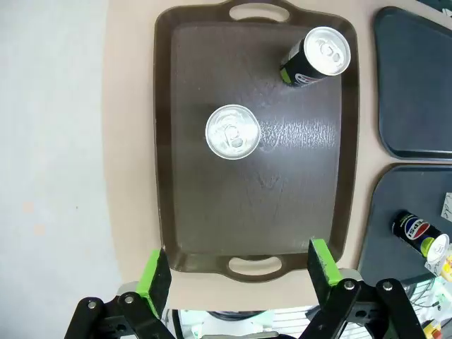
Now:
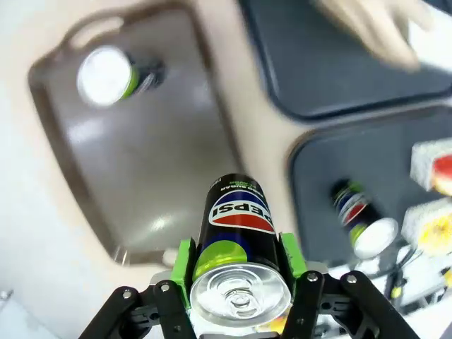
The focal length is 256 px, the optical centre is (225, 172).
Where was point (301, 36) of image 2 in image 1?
[401, 90]
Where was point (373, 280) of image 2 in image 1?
hidden
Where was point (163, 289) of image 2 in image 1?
on the gripper
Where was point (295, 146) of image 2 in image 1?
[378, 174]
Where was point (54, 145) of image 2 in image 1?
[154, 105]
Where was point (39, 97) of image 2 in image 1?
[157, 48]
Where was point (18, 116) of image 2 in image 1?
[105, 61]
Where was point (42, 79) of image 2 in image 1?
[165, 32]
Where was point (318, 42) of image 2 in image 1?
[409, 99]
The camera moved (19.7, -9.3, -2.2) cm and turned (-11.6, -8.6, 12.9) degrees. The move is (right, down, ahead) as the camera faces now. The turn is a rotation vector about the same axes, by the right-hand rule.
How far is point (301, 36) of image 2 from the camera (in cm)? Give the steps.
Same point in image 1: (401, 90)
Lens distortion: too large to triangulate
Depth ≈ 27.5 cm
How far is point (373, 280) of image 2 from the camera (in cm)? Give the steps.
Same point in image 1: hidden, so can't triangulate
Depth ≈ 64.0 cm
